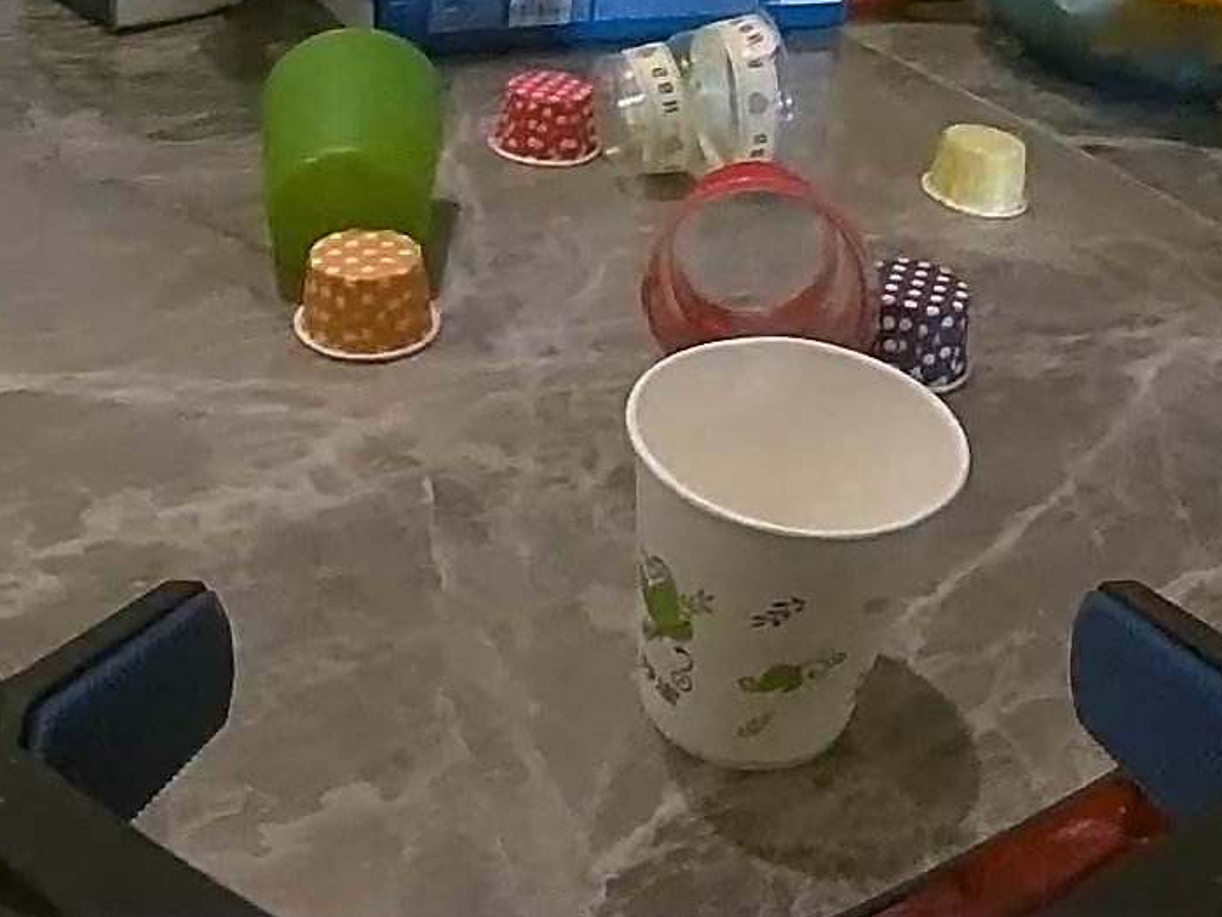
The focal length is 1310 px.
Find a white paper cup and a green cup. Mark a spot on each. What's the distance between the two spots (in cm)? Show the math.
White paper cup: at (799, 471), depth ≈ 29.2 cm
Green cup: at (353, 108), depth ≈ 44.9 cm
Offset across the image ≈ 17.3 cm
Depth offset = 44.9 − 29.2 = 15.7 cm
Distance = √(offset across the image² + depth offset²) = √(17.3² + 15.7²) = 23.4 cm
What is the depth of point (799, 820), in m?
0.273
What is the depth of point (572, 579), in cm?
33.8
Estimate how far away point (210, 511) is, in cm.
34.4
